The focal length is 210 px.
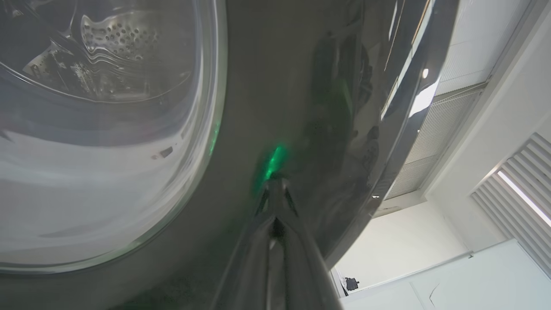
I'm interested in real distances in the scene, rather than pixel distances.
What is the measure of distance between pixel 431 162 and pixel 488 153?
1.797 ft

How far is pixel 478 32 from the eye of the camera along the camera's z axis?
1.366m

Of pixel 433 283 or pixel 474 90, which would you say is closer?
pixel 433 283

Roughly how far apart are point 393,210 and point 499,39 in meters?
2.058

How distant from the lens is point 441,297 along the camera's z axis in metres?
1.172

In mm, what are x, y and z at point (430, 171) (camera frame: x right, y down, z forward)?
(1895, 54, 2561)

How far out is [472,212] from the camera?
7.528ft

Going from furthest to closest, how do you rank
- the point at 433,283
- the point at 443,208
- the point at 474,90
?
the point at 443,208, the point at 474,90, the point at 433,283

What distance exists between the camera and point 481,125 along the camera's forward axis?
1914mm

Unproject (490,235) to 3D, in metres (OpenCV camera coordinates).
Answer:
(2.309, 0.748, 2.174)

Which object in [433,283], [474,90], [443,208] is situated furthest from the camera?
[443,208]

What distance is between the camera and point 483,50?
1.480m

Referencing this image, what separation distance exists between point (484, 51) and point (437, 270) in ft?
5.381

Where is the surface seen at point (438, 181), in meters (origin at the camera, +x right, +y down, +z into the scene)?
(2.008, 0.183, 2.562)

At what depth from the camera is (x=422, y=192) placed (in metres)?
2.797

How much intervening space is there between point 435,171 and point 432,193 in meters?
0.372

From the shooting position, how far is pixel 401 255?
2.455 metres

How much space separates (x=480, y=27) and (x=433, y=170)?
5.463 feet

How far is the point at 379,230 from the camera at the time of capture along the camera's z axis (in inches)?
105.30

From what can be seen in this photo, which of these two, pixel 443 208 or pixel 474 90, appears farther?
pixel 443 208

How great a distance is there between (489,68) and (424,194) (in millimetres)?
1684

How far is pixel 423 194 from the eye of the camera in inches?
110.39
